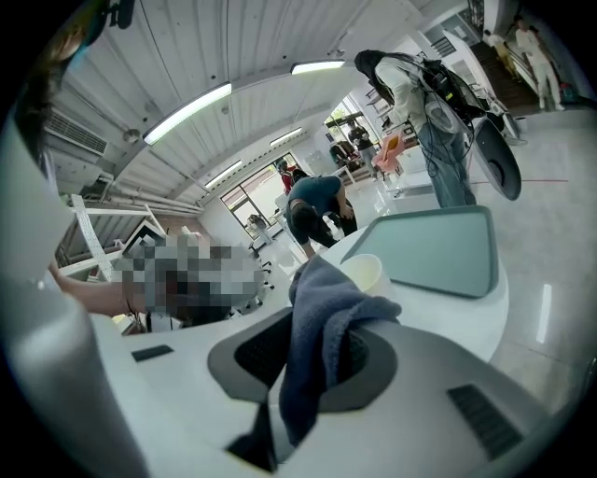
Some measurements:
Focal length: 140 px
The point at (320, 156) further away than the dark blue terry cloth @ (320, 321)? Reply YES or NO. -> YES
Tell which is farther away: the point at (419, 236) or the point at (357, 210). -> It's the point at (357, 210).
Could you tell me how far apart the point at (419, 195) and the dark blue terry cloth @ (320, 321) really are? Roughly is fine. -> Around 5 ft.
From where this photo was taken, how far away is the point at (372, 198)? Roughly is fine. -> About 8 ft from the camera.
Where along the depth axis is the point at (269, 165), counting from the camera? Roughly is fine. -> Around 14 ft.
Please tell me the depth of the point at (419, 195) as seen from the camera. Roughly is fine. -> It's roughly 3 ft from the lens.
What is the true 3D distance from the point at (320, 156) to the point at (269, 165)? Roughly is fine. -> Straight line: 6 ft.
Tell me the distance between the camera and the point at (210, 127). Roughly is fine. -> The point at (210, 127) sits about 6 ft away.
